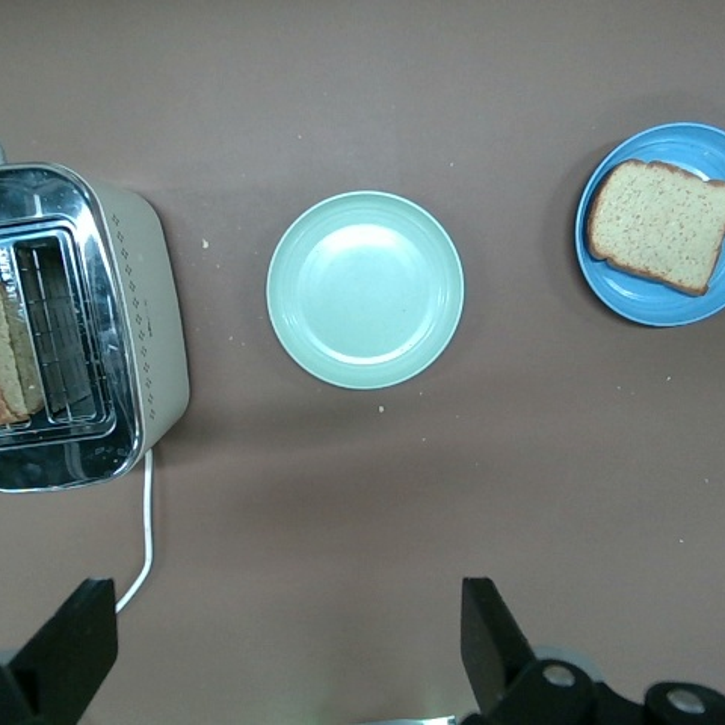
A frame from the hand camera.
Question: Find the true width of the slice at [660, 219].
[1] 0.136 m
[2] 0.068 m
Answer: 1

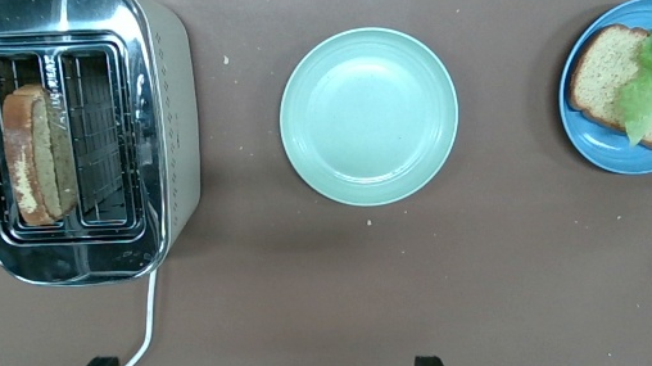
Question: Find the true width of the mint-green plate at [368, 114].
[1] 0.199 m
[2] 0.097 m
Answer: 1

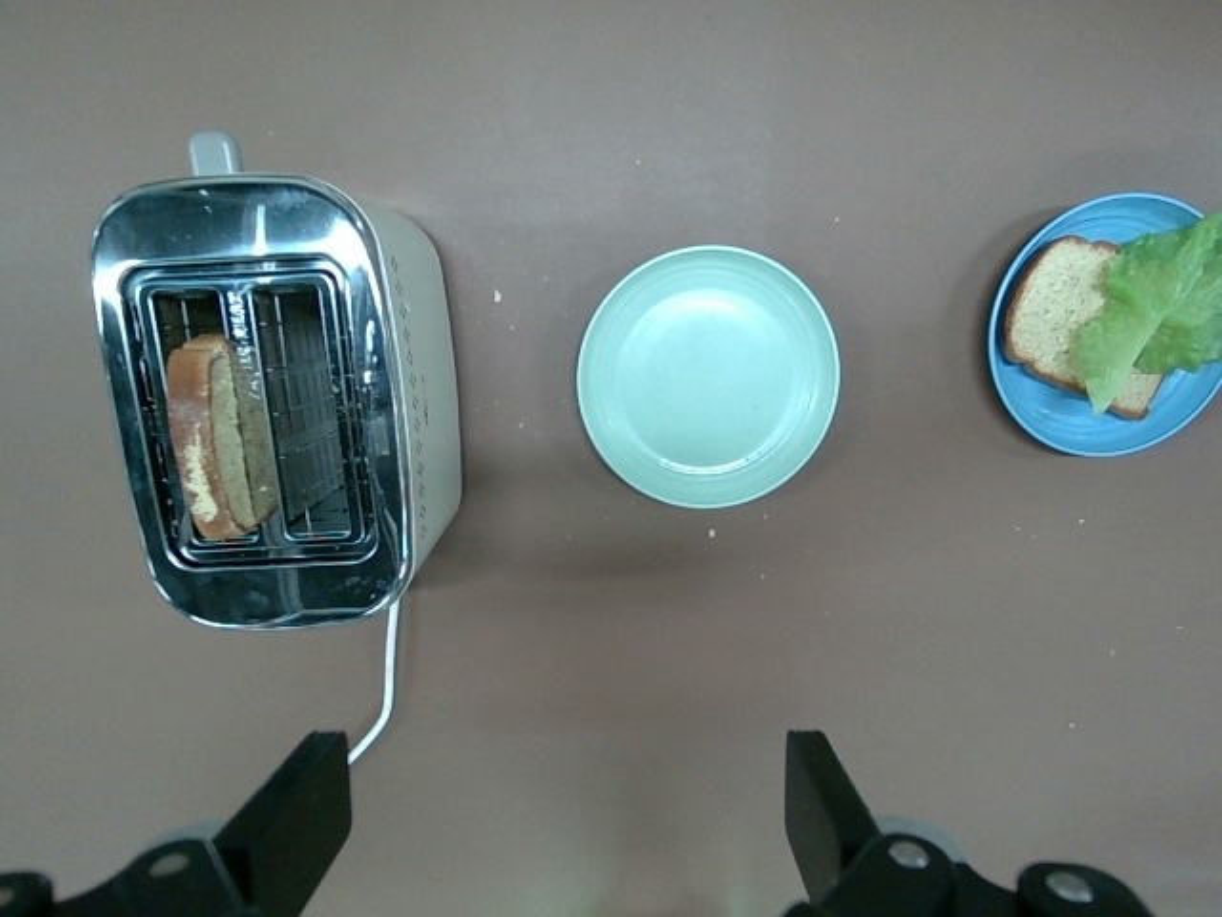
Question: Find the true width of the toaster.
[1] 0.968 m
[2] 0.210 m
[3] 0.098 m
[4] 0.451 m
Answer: 2

